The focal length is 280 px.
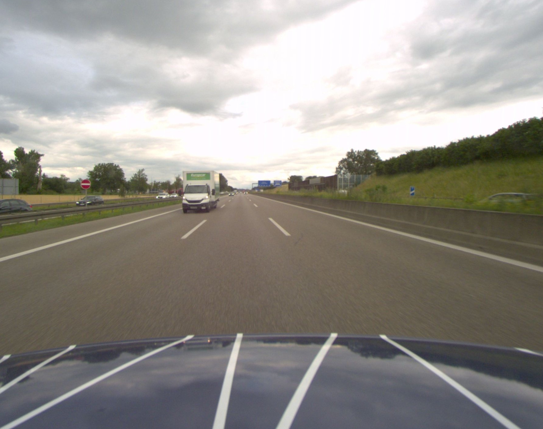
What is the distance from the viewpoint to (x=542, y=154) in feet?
141

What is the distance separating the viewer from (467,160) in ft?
181

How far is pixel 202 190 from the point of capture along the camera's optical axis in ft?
72.2

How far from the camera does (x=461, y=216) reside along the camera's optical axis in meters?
8.13

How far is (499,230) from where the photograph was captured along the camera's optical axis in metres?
7.07

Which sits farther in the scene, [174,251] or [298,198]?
[298,198]

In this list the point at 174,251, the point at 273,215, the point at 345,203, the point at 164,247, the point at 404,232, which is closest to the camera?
the point at 174,251

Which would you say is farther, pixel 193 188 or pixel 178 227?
pixel 193 188

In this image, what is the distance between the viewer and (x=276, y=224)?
1347 centimetres

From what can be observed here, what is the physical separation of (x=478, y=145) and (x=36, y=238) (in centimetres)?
6226

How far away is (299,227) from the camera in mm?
12333

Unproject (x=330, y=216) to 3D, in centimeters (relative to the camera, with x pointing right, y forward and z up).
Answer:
(338, 1737, -5)

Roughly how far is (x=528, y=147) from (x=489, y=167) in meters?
5.11

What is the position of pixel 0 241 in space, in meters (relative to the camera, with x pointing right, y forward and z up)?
(-9.95, 9.22, -1.02)

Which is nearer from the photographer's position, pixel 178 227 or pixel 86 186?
pixel 178 227

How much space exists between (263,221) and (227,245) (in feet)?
21.4

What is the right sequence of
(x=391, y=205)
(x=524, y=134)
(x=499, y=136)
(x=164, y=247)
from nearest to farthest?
1. (x=164, y=247)
2. (x=391, y=205)
3. (x=524, y=134)
4. (x=499, y=136)

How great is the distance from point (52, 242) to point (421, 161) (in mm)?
71460

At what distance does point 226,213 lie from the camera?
2032cm

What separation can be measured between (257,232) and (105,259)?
552cm

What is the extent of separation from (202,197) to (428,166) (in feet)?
202

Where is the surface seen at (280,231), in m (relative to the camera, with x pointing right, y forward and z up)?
(0.28, 11.10, -0.66)

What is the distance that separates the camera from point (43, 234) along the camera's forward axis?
10870 millimetres
